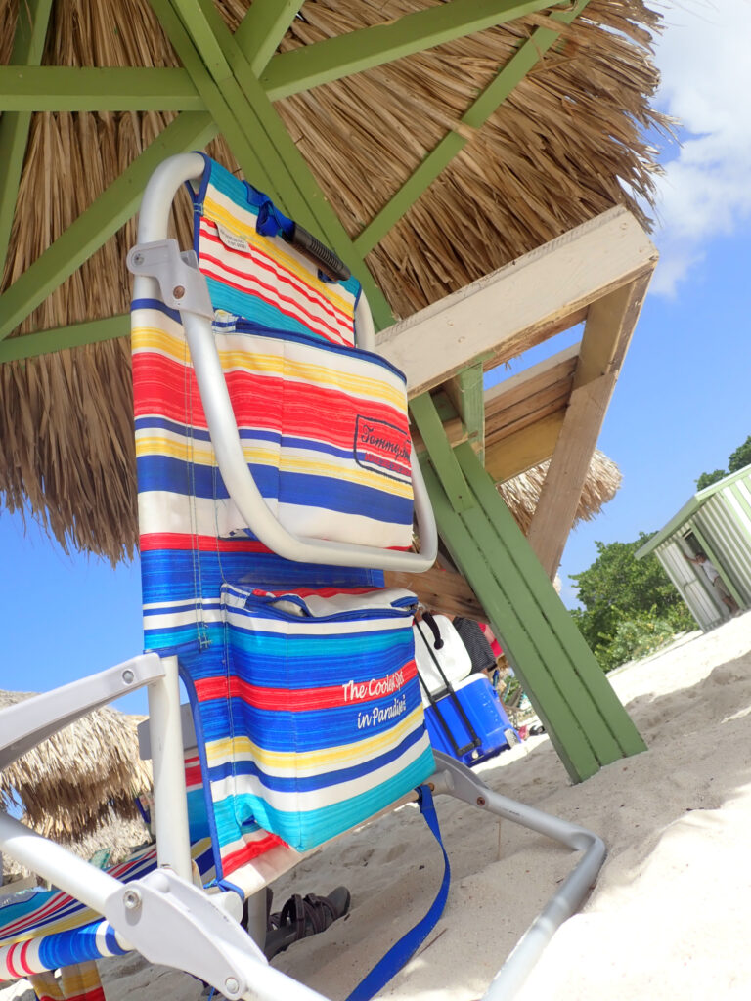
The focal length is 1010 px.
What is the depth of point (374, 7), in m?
2.200
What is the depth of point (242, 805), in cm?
115.1
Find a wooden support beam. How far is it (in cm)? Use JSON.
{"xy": [585, 419], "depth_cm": 244.1}
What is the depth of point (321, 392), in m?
1.277
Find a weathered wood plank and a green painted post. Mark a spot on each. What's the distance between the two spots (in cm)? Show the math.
Weathered wood plank: pixel (519, 301), depth ≈ 175.1 cm
Green painted post: pixel (531, 619), depth ≈ 199.4 cm
Offset in the image plane ≈ 58.1 cm
Depth offset = 199.4 - 175.1 = 24.3 cm
Distance = sqrt(offset in the image plane^2 + depth offset^2) = sqrt(58.1^2 + 24.3^2) = 63.0 cm
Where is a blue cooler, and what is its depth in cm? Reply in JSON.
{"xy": [469, 721], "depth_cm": 409.7}
